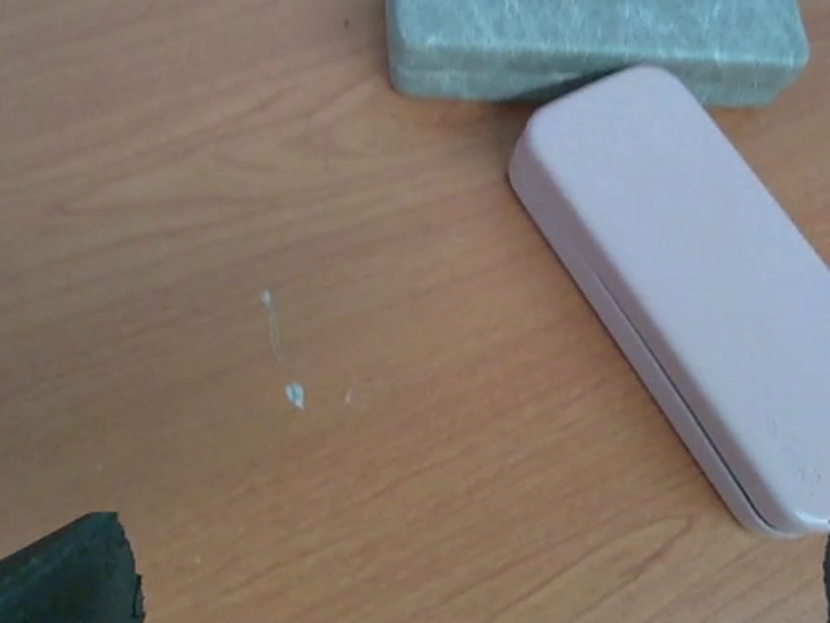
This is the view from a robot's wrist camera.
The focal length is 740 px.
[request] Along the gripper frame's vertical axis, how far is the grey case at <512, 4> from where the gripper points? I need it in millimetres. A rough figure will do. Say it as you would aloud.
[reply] up: fifty-four millimetres
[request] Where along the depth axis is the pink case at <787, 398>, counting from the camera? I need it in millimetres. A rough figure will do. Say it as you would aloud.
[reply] two hundred twenty-eight millimetres
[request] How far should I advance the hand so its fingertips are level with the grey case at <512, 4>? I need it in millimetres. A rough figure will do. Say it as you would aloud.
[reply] two hundred twelve millimetres
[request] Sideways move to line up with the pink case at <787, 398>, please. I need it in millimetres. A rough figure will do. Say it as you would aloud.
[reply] right: ninety-seven millimetres
